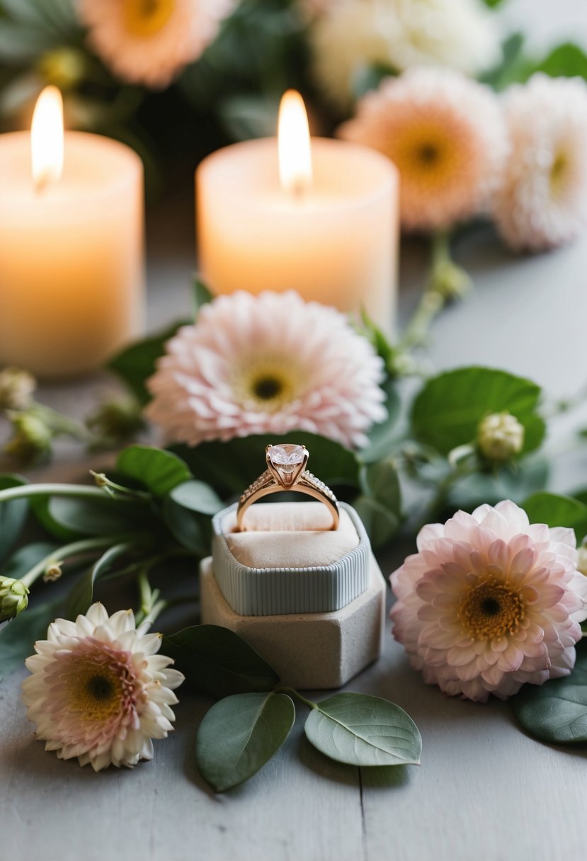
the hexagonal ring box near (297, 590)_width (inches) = 1.6
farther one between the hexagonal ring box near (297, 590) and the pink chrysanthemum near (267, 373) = pink chrysanthemum
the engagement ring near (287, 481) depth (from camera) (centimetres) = 41.0
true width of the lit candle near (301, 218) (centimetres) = 7.2
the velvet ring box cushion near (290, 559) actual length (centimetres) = 3.8
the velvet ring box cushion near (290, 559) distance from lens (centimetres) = 40.8
